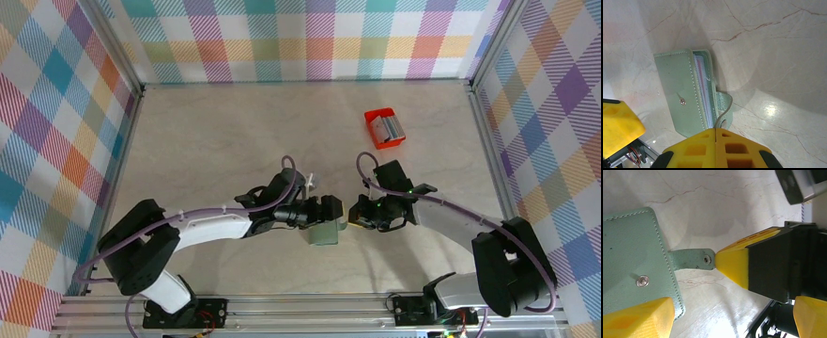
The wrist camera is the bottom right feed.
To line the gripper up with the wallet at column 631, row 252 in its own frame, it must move 11 millimeters up.
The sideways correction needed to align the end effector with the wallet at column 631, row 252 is 80 millimeters to the left.
